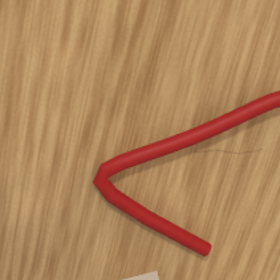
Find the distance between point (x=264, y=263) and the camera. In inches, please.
8
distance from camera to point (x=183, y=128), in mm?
172
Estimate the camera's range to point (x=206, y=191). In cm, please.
18
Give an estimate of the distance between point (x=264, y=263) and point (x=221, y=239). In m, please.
0.02
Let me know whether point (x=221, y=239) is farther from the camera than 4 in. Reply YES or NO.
YES
